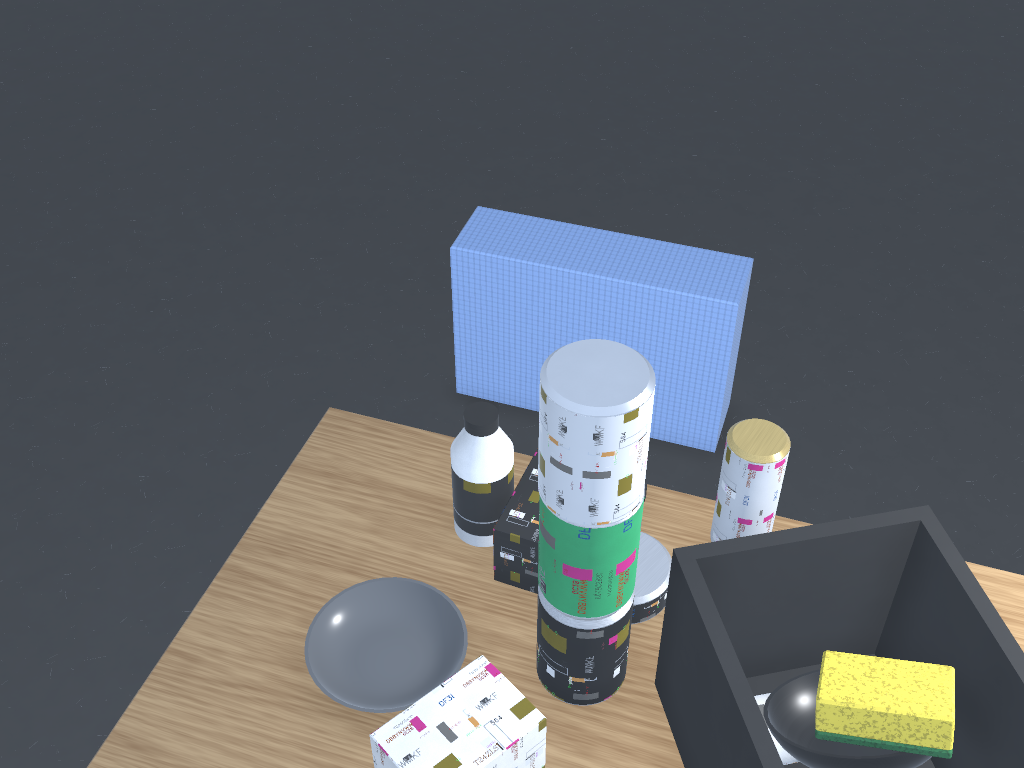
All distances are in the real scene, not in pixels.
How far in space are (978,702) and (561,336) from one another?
164.5 cm

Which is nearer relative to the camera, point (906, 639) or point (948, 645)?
point (948, 645)

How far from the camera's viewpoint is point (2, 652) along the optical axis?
2.115 meters

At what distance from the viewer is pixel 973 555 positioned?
2278 millimetres

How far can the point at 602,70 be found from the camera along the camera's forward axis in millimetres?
3788

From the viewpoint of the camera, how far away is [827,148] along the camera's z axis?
342.1 cm

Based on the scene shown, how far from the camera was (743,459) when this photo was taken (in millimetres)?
969

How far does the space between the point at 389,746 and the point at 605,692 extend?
9.97 inches

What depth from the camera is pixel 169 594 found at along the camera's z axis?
2.211 m

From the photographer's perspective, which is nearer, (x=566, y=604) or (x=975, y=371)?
(x=566, y=604)

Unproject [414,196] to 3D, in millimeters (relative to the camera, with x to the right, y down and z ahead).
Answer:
(-270, -519, 3234)

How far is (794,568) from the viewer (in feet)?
2.857

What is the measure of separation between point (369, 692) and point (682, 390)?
1.546m

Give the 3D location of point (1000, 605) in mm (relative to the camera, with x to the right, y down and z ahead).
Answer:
(425, 193, 1016)

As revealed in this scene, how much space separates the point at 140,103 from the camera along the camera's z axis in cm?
363.0

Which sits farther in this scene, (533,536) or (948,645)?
(533,536)

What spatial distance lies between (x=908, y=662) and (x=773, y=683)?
0.590 ft
